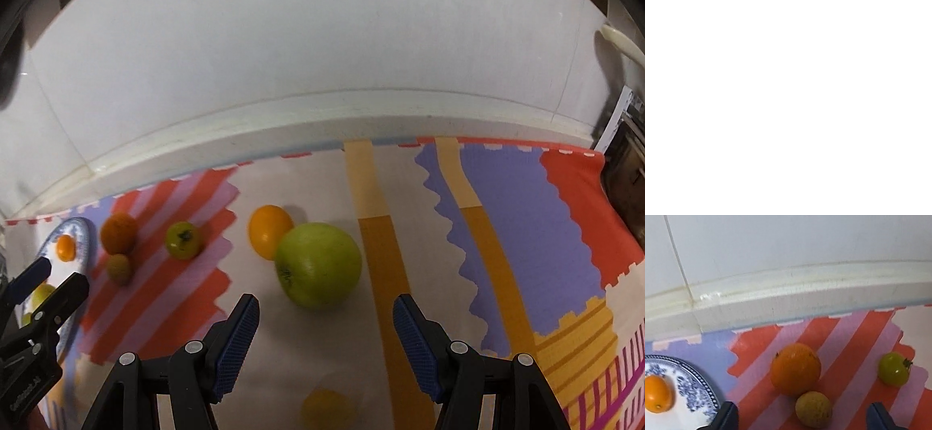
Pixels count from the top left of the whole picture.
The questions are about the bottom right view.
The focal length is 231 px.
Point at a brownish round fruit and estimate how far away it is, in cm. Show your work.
Pixel: (813, 409)
Endpoints: (794, 410), (832, 410)
Span in pixels = 832 - 794 = 38 px
Real span ~ 2.6 cm
Depth = focal length * real span / span in pixels = 231 * 2.6 / 38 = 15.8 cm
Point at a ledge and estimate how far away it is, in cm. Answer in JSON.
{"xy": [805, 286], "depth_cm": 21.2}
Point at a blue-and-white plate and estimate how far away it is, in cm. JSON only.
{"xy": [692, 391], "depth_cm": 17.3}
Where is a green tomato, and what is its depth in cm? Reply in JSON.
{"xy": [894, 368], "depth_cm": 16.8}
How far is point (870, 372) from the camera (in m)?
0.19
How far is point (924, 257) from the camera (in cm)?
21.4
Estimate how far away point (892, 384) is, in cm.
17.3
